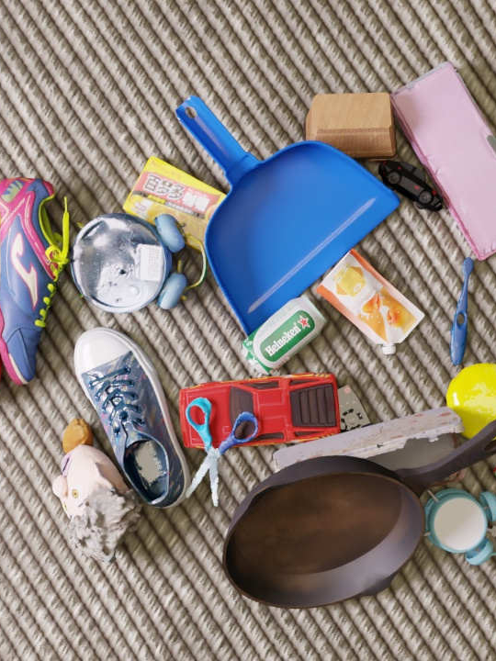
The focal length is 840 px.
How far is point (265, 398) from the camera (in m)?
0.97
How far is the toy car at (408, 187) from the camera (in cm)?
101.6
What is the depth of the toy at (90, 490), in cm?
97.4
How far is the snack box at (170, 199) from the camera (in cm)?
102.9
